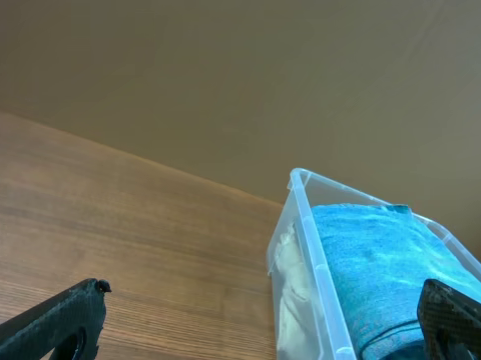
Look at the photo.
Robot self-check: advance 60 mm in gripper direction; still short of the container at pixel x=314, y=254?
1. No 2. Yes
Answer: 2
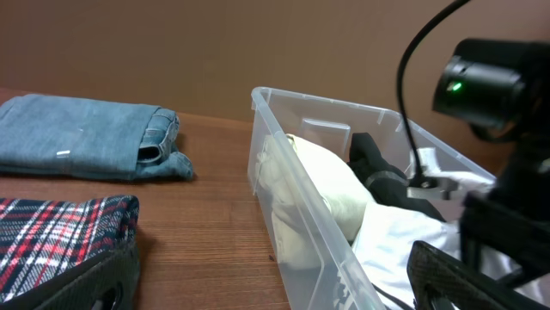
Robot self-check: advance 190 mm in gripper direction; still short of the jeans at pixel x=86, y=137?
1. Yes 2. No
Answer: 1
